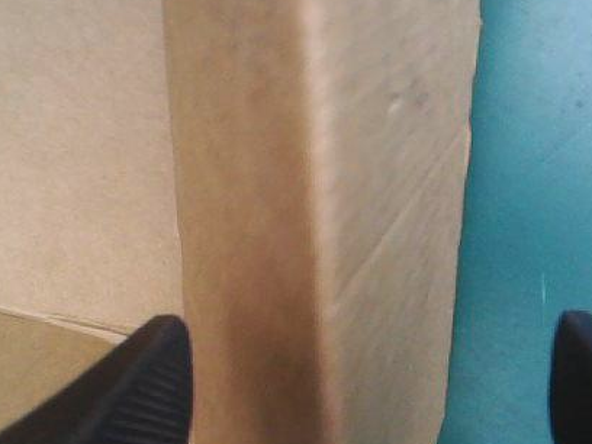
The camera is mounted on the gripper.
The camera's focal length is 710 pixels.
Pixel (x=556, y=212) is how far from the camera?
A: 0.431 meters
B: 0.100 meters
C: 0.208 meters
C
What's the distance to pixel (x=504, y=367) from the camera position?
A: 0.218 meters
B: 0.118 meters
A
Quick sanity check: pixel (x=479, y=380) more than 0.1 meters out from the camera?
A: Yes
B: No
A
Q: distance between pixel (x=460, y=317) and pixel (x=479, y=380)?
0.020 meters
